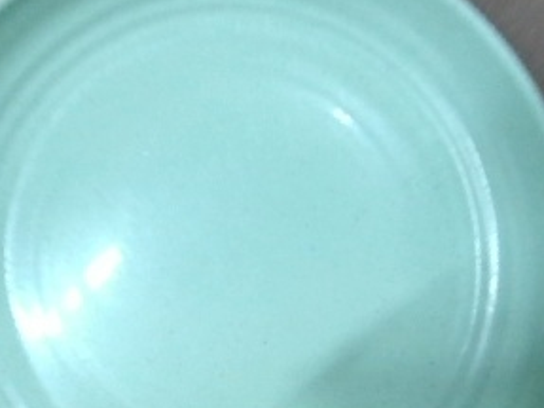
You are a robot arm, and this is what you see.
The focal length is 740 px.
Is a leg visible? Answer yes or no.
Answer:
no
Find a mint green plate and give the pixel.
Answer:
(232, 222)
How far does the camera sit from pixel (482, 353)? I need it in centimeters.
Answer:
about 20.6cm
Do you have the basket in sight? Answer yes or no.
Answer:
no
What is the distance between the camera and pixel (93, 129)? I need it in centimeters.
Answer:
about 21.5cm
